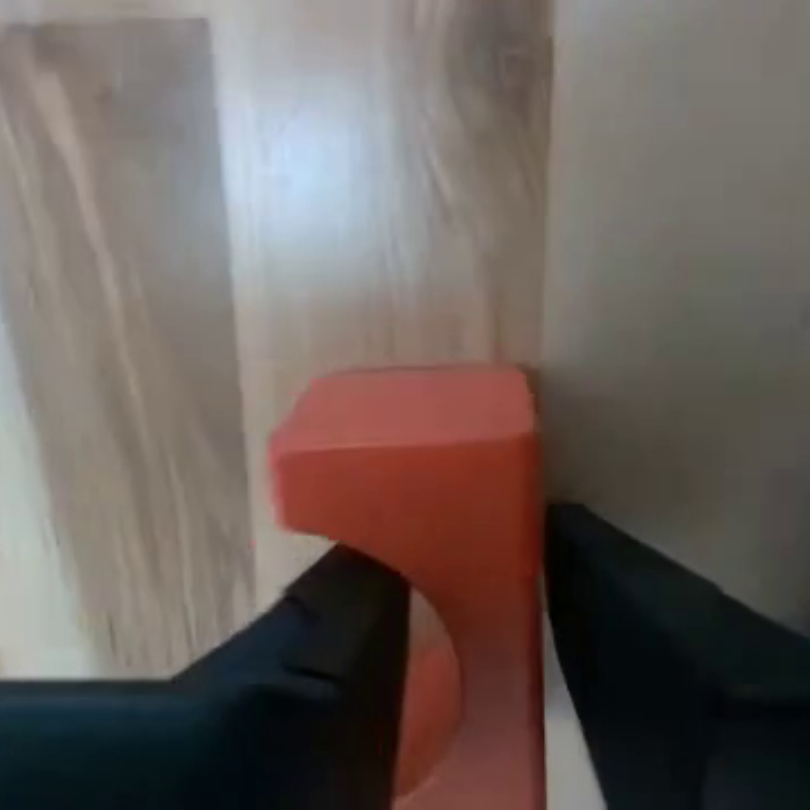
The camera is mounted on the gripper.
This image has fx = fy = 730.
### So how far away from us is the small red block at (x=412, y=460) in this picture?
7.4 cm

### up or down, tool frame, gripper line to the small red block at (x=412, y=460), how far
2.6 cm up

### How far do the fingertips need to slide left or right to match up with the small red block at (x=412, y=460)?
0.9 cm to the left

